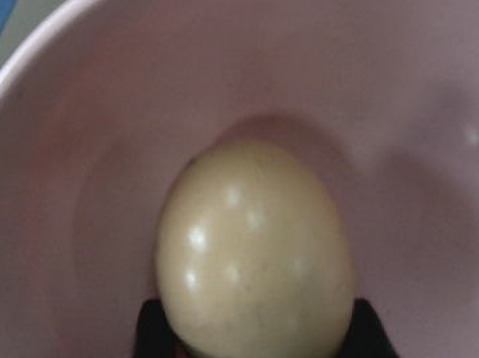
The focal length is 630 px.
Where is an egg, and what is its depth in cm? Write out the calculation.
Pixel: (255, 276)
Edges: (159, 287), (351, 255)
Span in the image = sqrt((351 - 159)^2 + (287 - 255)^2) = 195 px
True span ≈ 4.3 cm
Depth = focal length * true span / span in the image = 630 * 4.3 / 195 = 13.9 cm
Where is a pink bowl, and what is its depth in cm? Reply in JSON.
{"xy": [448, 77], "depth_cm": 12.7}
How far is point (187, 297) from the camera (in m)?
0.131
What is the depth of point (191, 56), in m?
0.136
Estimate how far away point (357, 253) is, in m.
0.154
